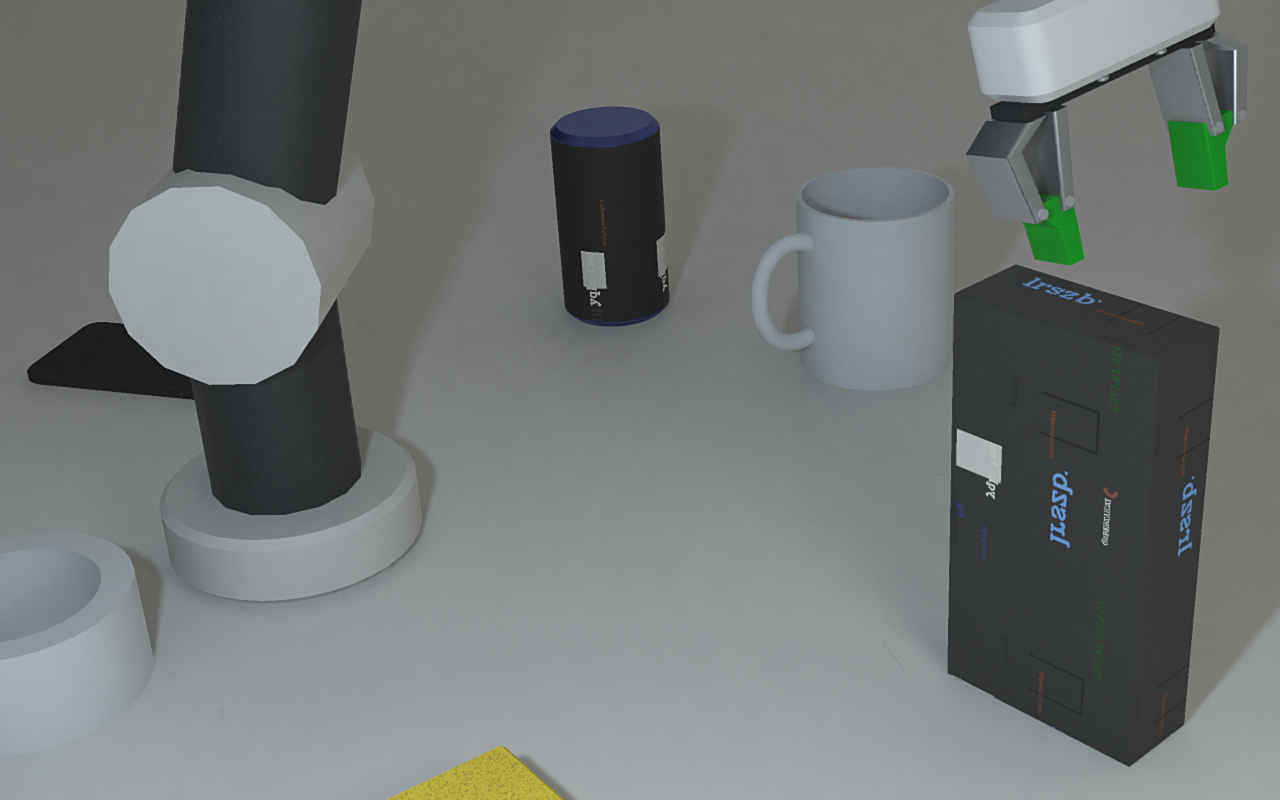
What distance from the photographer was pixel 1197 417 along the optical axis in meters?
0.671

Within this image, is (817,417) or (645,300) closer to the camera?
(817,417)

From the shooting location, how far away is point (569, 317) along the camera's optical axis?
1.142 metres

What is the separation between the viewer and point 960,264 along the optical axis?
3.871 ft

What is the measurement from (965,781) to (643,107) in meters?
0.895

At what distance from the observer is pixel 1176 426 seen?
0.662 metres

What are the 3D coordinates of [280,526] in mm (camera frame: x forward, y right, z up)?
(861, -169, -60)

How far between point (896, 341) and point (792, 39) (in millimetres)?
718

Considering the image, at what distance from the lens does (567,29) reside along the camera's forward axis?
68.70 inches

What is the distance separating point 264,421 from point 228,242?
0.318 ft

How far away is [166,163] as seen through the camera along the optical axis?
146.0cm

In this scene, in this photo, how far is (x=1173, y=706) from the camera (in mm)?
730

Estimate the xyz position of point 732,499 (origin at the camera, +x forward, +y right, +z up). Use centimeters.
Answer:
(92.8, 4.7, -5.0)

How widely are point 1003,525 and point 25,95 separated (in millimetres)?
1209

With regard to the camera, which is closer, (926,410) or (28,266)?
(926,410)

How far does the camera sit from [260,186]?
794 millimetres

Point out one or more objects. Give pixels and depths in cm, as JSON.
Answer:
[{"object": "box", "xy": [1077, 505], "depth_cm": 69.3}]

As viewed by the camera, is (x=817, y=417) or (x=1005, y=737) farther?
(x=817, y=417)
